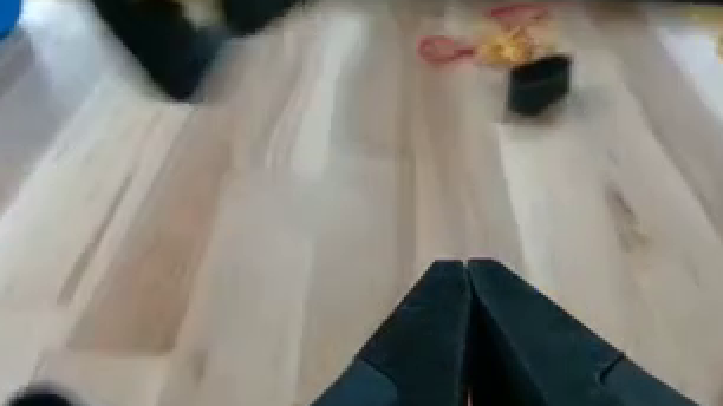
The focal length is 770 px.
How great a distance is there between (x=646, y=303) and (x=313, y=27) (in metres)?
0.30

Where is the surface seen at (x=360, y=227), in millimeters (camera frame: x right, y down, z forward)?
(0, 10, 334)

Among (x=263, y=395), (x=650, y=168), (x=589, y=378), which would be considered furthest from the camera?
(x=650, y=168)

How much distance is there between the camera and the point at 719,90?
1.481ft

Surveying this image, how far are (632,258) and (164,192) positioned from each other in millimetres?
208

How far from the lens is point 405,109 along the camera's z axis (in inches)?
16.60

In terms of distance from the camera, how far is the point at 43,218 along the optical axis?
33.4cm

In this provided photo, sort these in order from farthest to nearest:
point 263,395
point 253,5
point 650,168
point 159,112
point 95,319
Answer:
point 159,112 → point 650,168 → point 95,319 → point 263,395 → point 253,5

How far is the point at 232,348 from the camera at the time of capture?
0.905ft

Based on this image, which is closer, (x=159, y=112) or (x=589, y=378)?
(x=589, y=378)

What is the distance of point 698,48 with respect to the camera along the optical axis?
50.0 cm

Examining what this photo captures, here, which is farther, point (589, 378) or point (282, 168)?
point (282, 168)

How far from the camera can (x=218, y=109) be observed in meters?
0.42

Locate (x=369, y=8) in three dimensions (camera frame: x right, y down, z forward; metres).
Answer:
(0.006, -0.139, 0.541)

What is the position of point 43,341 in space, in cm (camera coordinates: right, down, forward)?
(-11.1, 4.8, 27.6)

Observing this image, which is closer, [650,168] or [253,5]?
[253,5]

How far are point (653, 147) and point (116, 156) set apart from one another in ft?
0.89

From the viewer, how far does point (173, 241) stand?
0.32m

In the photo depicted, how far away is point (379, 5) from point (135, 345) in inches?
13.40

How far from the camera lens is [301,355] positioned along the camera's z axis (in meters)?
0.27

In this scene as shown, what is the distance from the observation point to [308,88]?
43.7 cm

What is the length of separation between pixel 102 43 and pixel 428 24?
0.21m

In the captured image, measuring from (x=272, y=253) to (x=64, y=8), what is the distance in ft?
1.00
